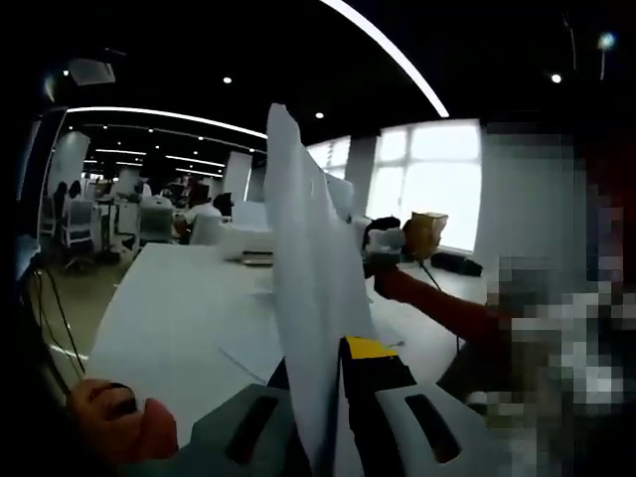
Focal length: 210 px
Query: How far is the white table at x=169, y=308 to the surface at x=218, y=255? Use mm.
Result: Around 560 millimeters, point to point.
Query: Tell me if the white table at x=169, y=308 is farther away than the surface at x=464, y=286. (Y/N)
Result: N.
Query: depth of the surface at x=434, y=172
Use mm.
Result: The surface at x=434, y=172 sits about 2659 millimeters away.
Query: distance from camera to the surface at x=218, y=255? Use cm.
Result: I'd estimate 86.9 centimeters.
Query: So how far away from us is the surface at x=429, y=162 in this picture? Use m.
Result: 2.716 meters, roughly.
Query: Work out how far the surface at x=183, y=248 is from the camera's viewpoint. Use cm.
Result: About 83.4 centimeters.
